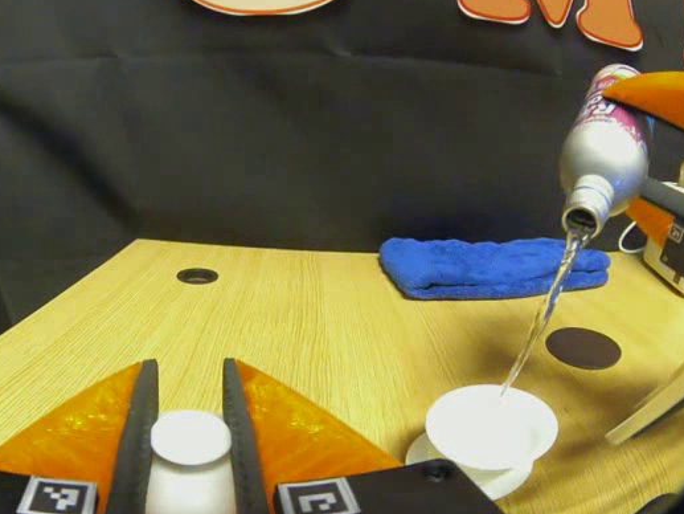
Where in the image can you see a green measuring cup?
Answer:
not in view
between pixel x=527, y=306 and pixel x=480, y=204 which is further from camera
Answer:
pixel x=480, y=204
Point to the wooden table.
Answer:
x=312, y=326
